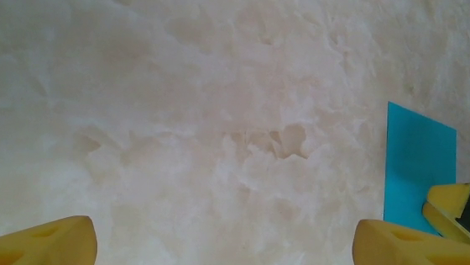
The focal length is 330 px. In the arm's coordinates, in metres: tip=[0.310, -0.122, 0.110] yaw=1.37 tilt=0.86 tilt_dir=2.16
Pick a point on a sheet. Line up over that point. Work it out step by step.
Sheet: pixel (416, 161)
Where the gripper would land: (105, 196)
Error right in the image: about 0.359 m
Error up in the image: about 0.013 m
Image right, in the arm's axes = (cos(yaw), sin(yaw)) = (cos(1.37), sin(1.37)) = (0.199, 0.980)
Image up, in the arm's axes = (-sin(yaw), cos(yaw)) = (-0.980, 0.199)
Move = error right * image right + error up * image up = 0.359 * (0.199, 0.980) + 0.013 * (-0.980, 0.199) = (0.059, 0.354) m
Goal = tip + move = (0.310, -0.122) + (0.059, 0.354) = (0.369, 0.232) m
Distance to move = sqrt(0.059^2 + 0.354^2) = 0.359 m
Lined up already (within 0.02 m)? 0.359 >= 0.02, so no
